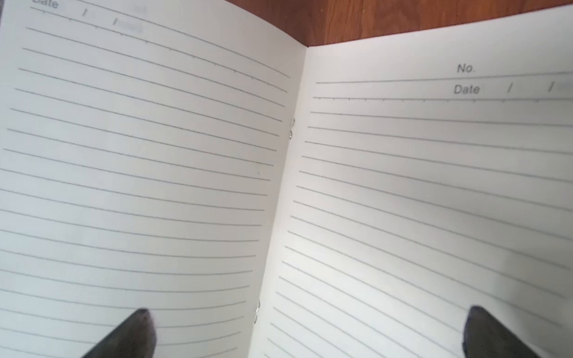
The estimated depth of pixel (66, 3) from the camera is 0.136 m.
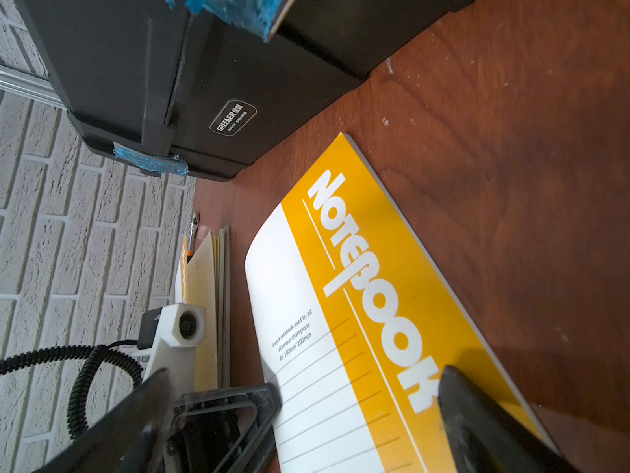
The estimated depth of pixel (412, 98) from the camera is 0.130 m.
